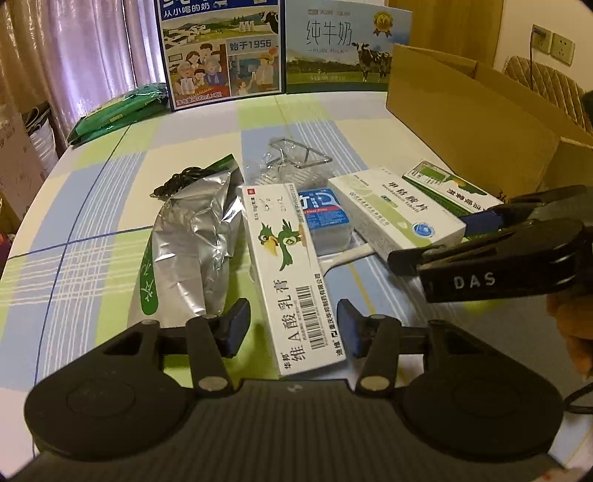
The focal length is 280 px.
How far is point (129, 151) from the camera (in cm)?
35.3
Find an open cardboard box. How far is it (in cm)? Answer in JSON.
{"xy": [463, 122], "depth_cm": 26.8}
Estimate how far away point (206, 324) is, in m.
0.094
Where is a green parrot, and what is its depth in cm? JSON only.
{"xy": [288, 240], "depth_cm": 17.2}
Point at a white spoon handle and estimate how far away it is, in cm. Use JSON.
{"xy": [348, 256], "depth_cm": 22.5}
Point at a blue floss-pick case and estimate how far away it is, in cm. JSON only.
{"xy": [326, 219], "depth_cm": 21.4}
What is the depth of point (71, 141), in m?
0.371
